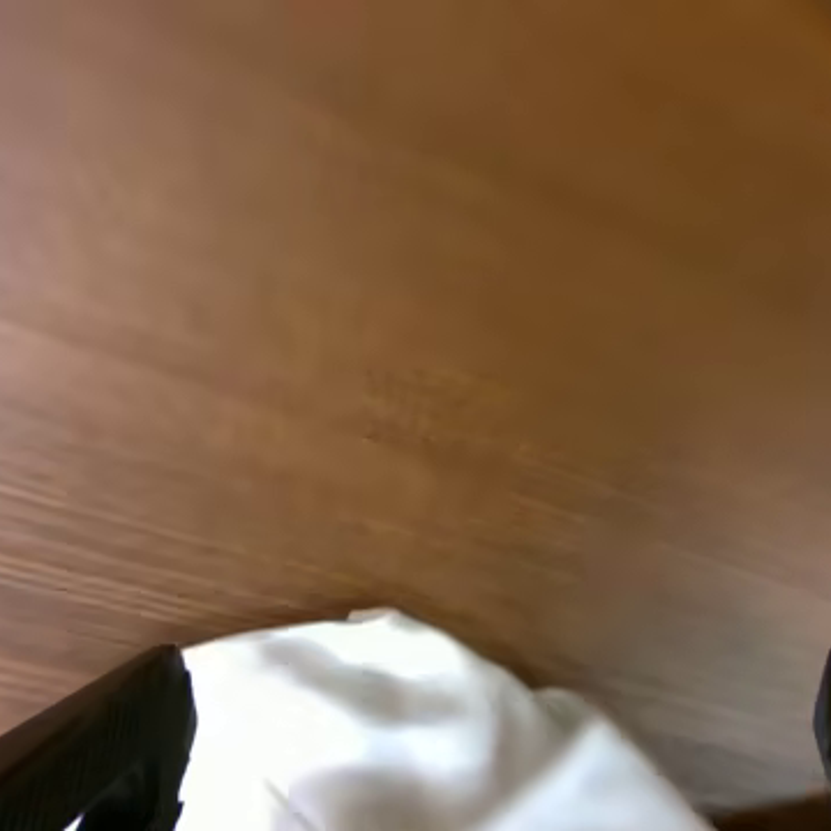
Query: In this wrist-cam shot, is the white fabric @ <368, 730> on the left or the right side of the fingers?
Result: left
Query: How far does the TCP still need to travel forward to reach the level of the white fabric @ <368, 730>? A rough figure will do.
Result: about 6 centimetres
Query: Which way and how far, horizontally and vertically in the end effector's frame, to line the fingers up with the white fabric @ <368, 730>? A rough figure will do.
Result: left 3 centimetres, down 7 centimetres
